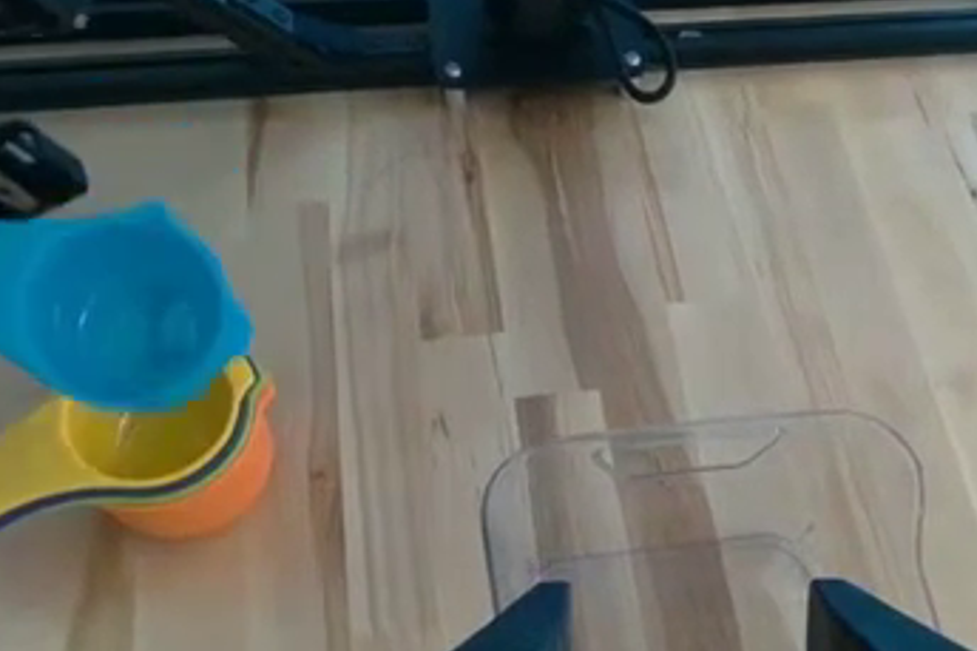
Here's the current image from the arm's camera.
Operator: In a NumPy image array indexed as img[row, col] with row 0 at the top, is the row index of the teal measuring cup at <89, 297> smaller than that of the yellow cup at <171, 467>?
Options: yes | no
Robot: yes
Operator: Scanning the photo from its right edge to its left, does the centre come before or after the yellow cup at <171, 467>?
Options: after | before
Robot: before
Operator: Suppose I mirror this picture across its horizontal axis. Would the yellow cup at <171, 467> then appear on the right or left?
Options: left | right
Robot: left
Operator: Would the right arm have the shorter reach to the teal measuring cup at <89, 297>, if arms stood at the photo's left and right edges?
Options: yes | no
Robot: no
